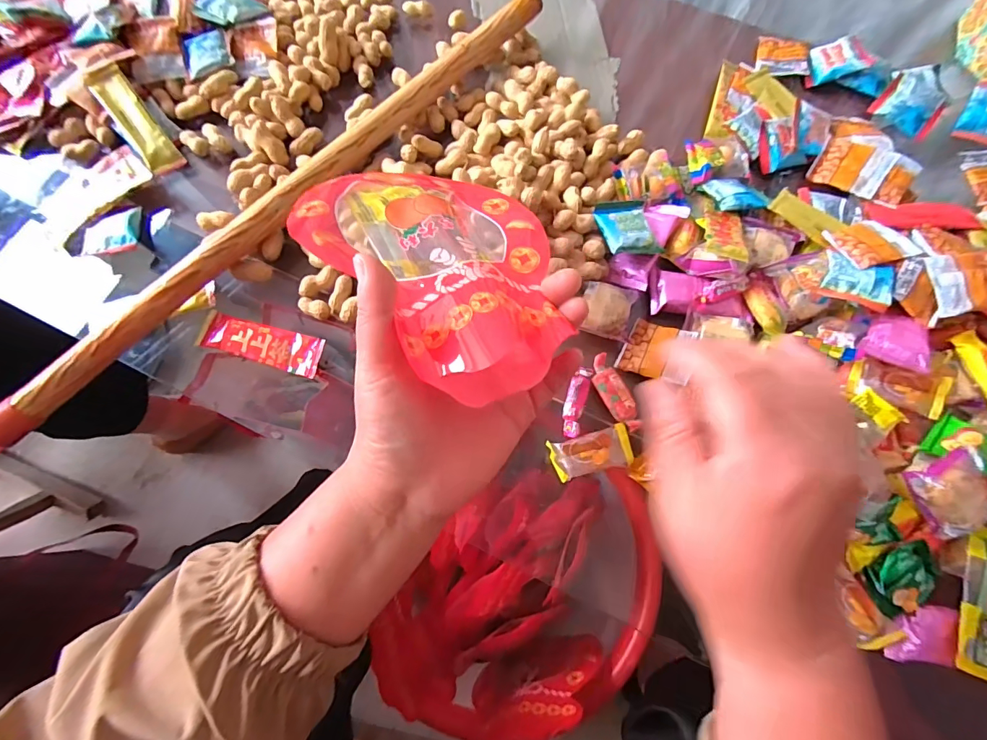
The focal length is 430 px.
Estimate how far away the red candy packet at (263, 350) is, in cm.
37.4
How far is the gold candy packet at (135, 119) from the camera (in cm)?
41.8
